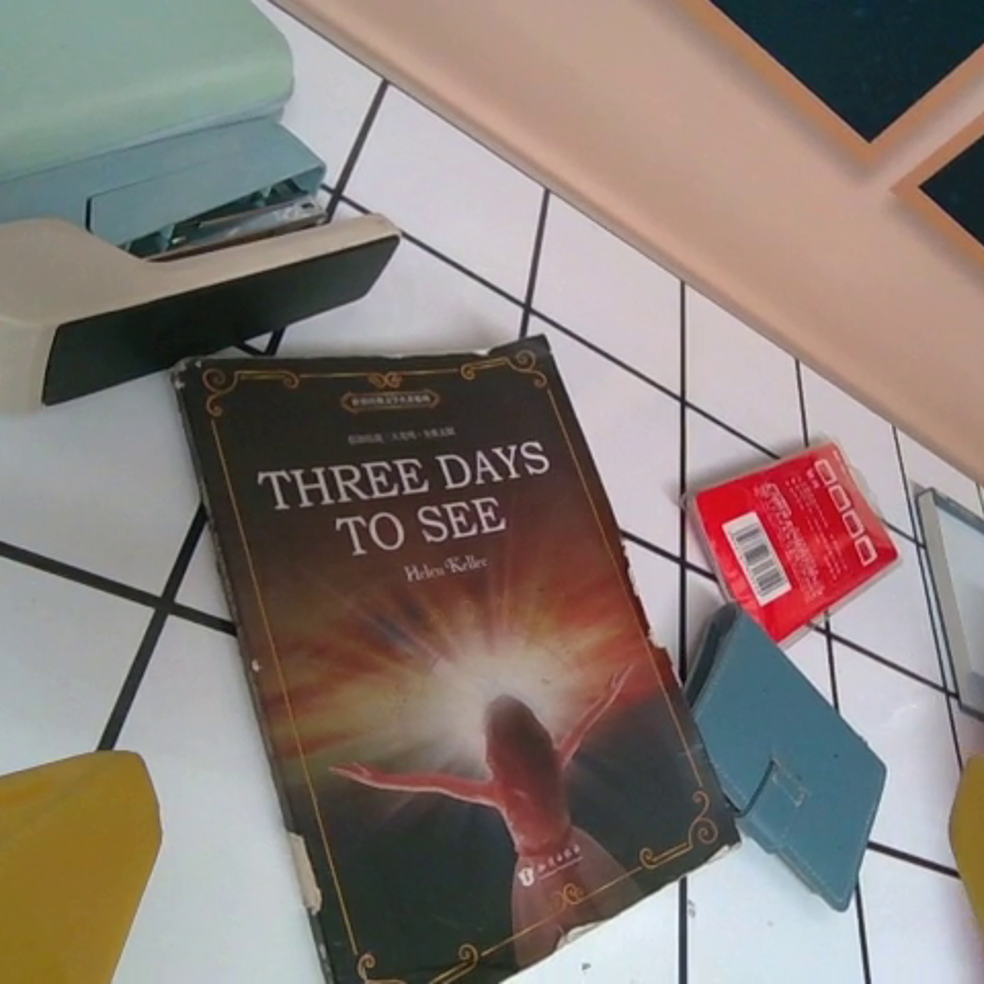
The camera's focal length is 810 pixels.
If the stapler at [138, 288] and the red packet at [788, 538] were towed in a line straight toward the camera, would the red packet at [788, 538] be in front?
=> no
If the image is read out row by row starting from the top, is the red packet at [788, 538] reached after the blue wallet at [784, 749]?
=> no
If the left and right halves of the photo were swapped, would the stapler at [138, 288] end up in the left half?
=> no
